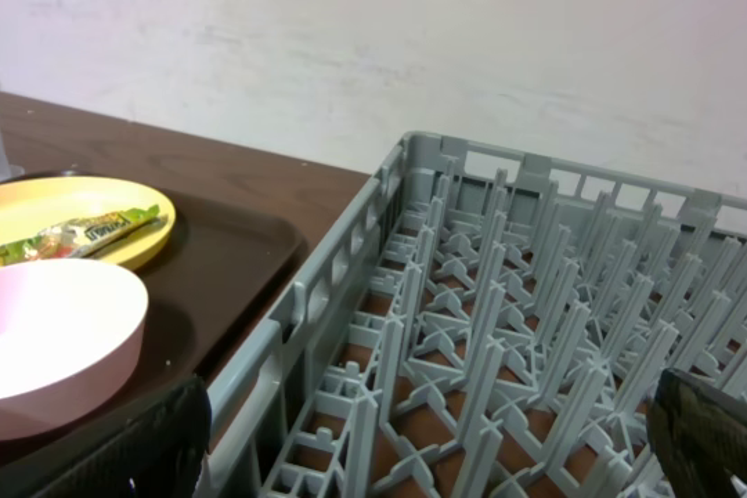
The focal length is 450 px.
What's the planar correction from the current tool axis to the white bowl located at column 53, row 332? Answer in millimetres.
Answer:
It's 244 mm left and 102 mm down in the gripper's frame.
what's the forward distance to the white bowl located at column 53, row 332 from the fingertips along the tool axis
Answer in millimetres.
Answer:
About 170 mm, forward only.
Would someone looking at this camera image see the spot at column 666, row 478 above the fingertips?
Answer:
No.
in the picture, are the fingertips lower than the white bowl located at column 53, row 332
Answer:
Yes.
